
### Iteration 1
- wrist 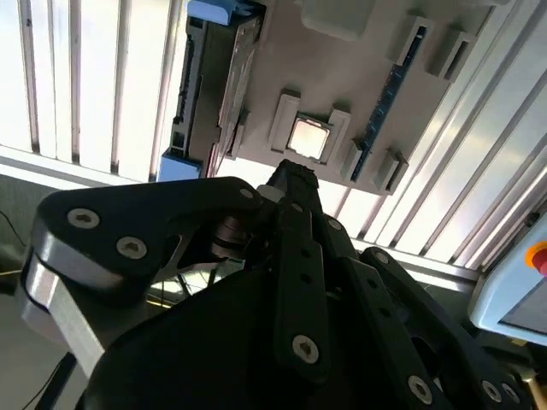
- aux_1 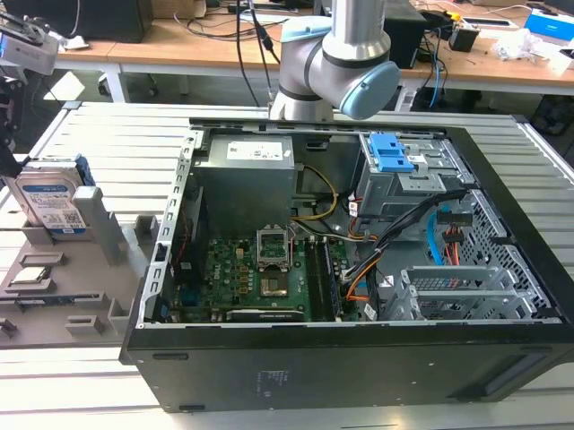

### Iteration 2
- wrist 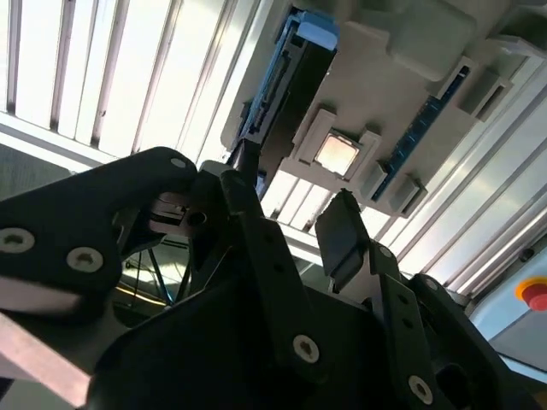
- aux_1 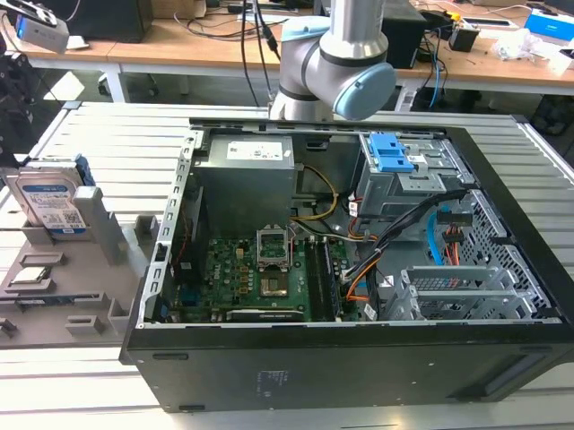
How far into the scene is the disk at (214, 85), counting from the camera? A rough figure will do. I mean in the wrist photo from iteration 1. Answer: 16 cm

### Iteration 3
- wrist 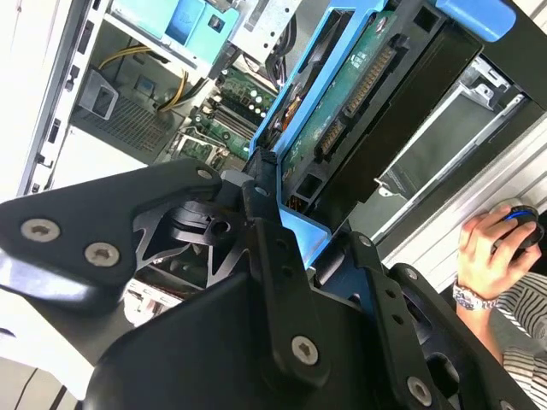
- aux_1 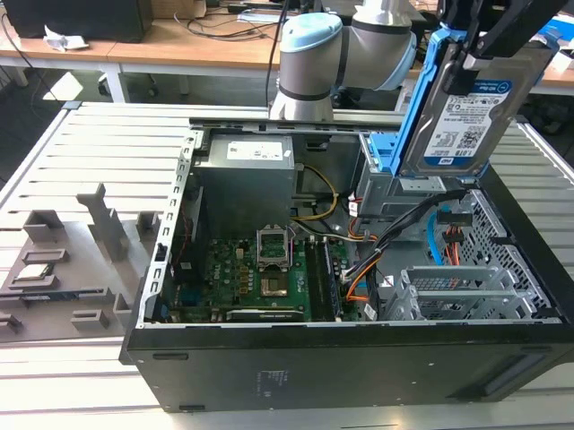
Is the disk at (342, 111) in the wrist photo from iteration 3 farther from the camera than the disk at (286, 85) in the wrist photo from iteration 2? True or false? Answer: false
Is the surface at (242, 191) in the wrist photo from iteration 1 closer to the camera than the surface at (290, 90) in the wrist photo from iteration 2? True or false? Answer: true
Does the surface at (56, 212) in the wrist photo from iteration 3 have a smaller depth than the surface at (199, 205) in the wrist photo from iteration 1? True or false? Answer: true
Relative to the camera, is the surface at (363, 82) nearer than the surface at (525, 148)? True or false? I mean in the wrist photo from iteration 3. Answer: true
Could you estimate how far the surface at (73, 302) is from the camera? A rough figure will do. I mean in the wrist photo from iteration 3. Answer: 6 cm
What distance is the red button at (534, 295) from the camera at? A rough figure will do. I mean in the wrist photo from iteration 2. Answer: 36 cm
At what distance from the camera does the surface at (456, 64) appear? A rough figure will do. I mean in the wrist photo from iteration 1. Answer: 26 cm
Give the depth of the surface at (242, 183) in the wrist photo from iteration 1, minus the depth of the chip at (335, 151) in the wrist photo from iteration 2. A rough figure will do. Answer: -20 cm
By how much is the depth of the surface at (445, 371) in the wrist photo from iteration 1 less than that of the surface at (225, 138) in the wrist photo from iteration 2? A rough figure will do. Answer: 23 cm
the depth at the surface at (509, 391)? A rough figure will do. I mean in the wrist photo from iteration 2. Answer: 8 cm
